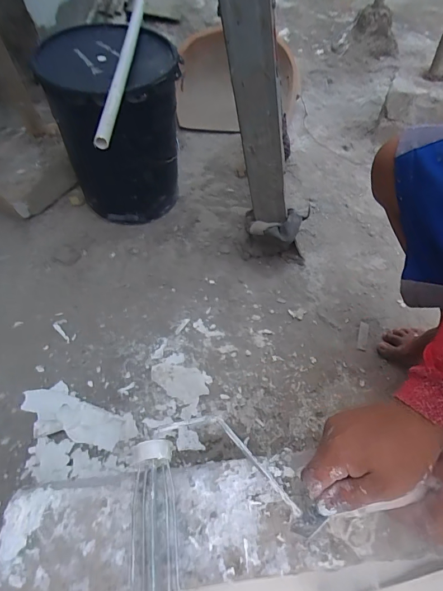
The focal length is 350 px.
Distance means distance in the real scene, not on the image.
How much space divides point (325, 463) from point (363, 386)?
47.8 centimetres

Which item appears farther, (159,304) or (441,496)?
(159,304)

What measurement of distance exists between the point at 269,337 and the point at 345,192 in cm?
55.7

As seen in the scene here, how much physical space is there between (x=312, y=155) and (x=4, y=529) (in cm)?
116.4

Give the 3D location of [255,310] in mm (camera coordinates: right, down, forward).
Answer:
(81, 35, 818)

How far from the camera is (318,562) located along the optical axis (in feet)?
1.057

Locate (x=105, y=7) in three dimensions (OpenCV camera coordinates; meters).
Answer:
(-0.505, -1.252, 1.519)

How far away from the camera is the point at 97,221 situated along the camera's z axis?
3.097 feet

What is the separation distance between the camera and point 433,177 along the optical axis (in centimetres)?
43.6

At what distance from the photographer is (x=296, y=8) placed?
1.893 meters

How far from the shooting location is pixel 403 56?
4.945 feet

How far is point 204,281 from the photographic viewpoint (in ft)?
2.822

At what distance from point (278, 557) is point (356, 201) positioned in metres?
0.944

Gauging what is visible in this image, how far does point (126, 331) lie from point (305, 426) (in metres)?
0.425

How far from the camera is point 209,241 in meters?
0.924

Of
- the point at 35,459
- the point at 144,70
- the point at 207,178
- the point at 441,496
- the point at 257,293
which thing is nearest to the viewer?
the point at 441,496

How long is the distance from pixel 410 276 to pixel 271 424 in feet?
1.206

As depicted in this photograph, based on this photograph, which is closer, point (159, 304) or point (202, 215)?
point (159, 304)

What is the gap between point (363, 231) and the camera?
961 millimetres

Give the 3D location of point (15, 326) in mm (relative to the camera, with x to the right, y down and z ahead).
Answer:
(-453, 67, 770)

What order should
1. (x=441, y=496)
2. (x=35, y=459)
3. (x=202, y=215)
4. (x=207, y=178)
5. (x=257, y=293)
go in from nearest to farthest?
(x=441, y=496), (x=35, y=459), (x=257, y=293), (x=202, y=215), (x=207, y=178)

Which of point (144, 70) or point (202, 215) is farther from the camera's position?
point (202, 215)

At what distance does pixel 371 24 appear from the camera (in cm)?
144.9
